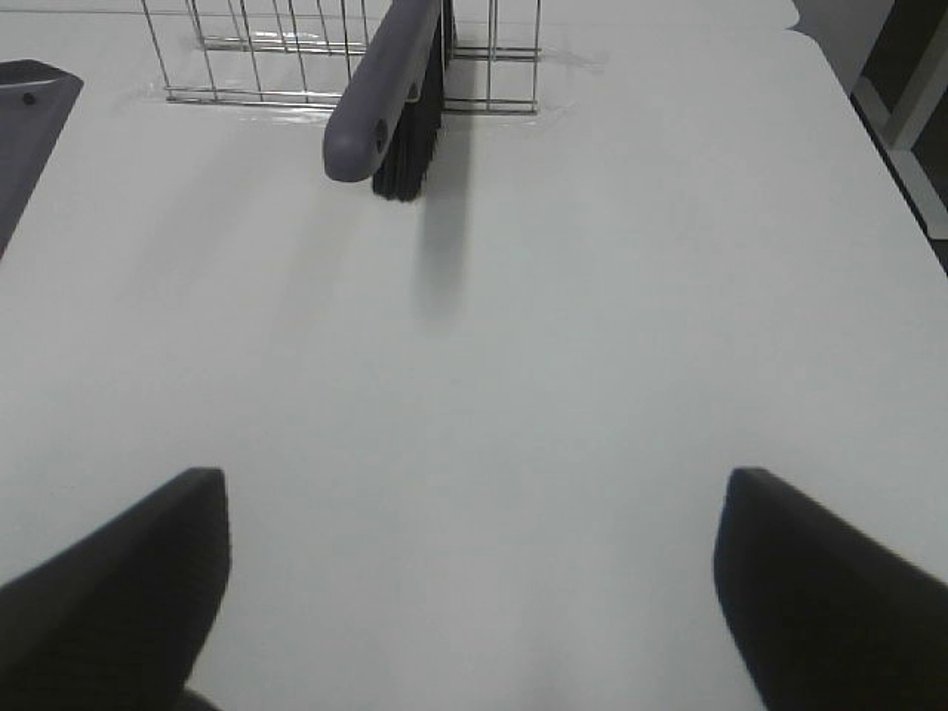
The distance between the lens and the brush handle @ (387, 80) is 39.5 cm.
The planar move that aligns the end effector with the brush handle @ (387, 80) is 4.0 cm left and 5.5 cm up.
